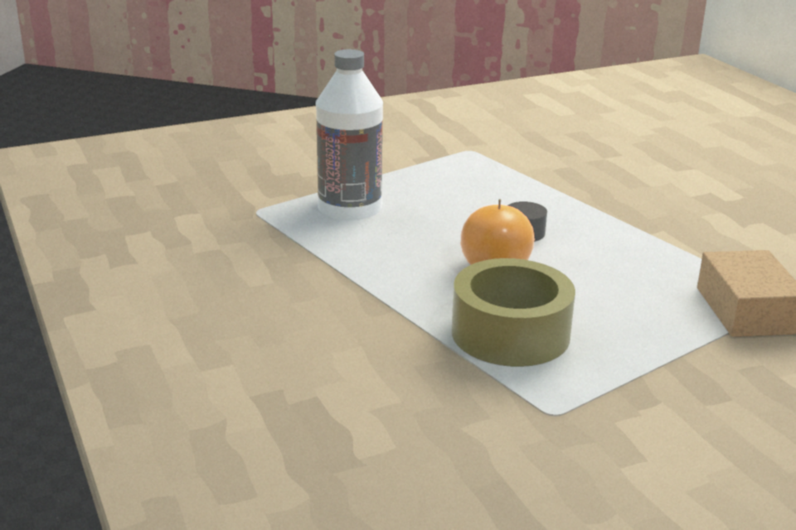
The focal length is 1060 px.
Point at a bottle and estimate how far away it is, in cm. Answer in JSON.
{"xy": [349, 142], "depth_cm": 109.4}
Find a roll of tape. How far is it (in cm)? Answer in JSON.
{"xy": [509, 326], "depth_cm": 87.5}
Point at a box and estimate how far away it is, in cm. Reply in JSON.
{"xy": [749, 292], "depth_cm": 93.1}
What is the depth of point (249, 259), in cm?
105.8
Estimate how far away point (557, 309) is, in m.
0.883
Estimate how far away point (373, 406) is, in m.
0.843
